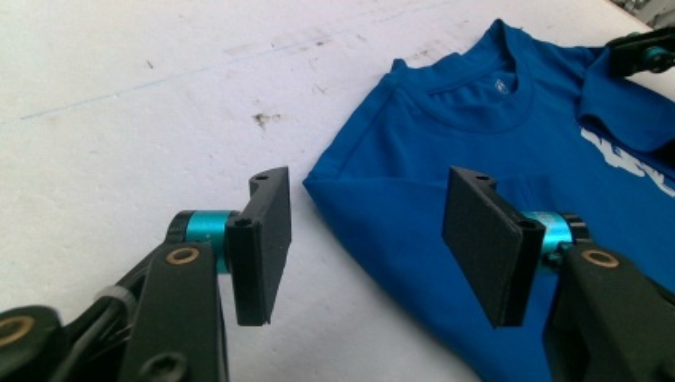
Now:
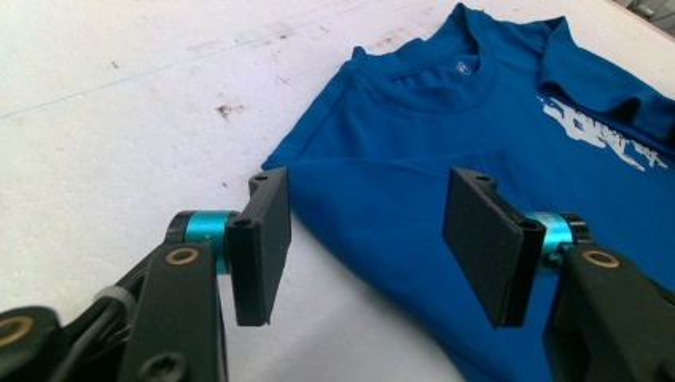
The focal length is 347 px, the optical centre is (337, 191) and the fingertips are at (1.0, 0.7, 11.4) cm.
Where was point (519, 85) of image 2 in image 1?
[557, 107]
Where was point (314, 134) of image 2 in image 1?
[353, 149]
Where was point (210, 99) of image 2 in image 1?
[247, 106]
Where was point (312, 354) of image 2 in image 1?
out of view
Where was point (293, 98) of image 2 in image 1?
[331, 109]
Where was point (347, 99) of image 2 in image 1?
[388, 114]
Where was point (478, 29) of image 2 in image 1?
[516, 46]
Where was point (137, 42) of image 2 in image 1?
[173, 41]
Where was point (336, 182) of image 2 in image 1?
[378, 202]
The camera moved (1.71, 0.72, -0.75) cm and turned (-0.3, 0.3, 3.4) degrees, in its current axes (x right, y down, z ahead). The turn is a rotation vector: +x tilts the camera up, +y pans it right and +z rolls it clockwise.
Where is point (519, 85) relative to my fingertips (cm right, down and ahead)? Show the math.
In image 1: (557, 107)
Lens distortion: small
With the camera's turn undone = (557, 107) rotated by (0.3, -0.3, -3.4) degrees = (549, 93)
Disparity in x = 549 − 519 = 30 px
Pixels from centre = 549 − 337 = 212 px
Depth = (focal length × move right − pixels from centre × move ahead) ÷ disparity = (347 × 1.71 − 212 × (-0.75)) ÷ 30 = (593.37 − (-159)) ÷ 30 = 752.37 ÷ 30 = 25.1 cm
Right of the camera ≈ 13.3 cm
Down from the camera ≈ -7.8 cm
From the fingertips = (right, down, depth) − fingertips = (13.3, -7.8, 25.1) − (1.0, 0.7, 11.4) = (12.3, -8.5, 13.7) cm
Is that point where the fingertips would close? no
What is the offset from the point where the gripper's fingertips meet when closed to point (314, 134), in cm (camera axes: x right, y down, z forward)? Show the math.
In image 1: (353, 149)
Lens distortion: small
With the camera's turn undone = (353, 149) rotated by (0.3, -0.3, -3.4) degrees = (349, 146)
Disparity in x = 349 − 314 = 35 px
Pixels from centre = 349 − 337 = 12 px
Depth = (focal length × move right − pixels from centre × move ahead) ÷ disparity = (347 × 1.71 − 12 × (-0.75)) ÷ 35 = (593.37 − (-9)) ÷ 35 = 602.37 ÷ 35 = 17.2 cm
Right of the camera = (x − centre x) × depth ÷ focal length = (314 − 337) × 17.2 ÷ 347 = -1.1 cm
Down from the camera = (y − centre y) × depth ÷ focal length = (134 − 191) × 17.2 ÷ 347 = -2.8 cm
From the fingertips = (right, down, depth) − fingertips = (-1.1, -2.8, 17.2) − (1.0, 0.7, 11.4) = (-2.1, -3.5, 5.8) cm
Is that point where the fingertips would close? no
